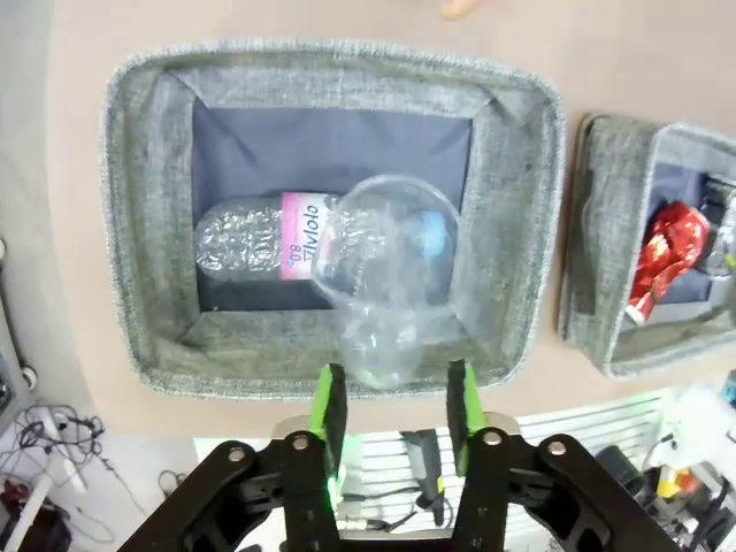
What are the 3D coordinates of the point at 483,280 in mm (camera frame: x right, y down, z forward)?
(93, -2, 337)

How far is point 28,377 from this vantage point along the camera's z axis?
45.50 inches

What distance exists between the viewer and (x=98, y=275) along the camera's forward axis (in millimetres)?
301

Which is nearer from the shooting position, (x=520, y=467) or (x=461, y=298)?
(x=520, y=467)

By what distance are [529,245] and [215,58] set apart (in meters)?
0.240

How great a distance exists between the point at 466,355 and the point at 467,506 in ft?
0.870

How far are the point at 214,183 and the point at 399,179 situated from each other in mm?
138

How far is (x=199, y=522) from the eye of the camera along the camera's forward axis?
77 millimetres

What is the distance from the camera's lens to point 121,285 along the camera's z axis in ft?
0.769

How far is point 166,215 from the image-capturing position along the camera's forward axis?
0.925 ft

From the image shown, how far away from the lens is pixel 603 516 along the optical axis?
0.230 feet

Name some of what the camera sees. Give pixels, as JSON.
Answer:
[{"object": "cup", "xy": [386, 269]}]

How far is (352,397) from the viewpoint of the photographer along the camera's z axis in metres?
0.276

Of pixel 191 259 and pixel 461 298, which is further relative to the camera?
pixel 461 298

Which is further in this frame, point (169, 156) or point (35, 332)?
point (35, 332)

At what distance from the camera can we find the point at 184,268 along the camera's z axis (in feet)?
0.992

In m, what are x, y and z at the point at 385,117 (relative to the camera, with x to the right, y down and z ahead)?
(0.010, -0.119, 0.288)

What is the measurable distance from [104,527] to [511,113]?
230.1 cm
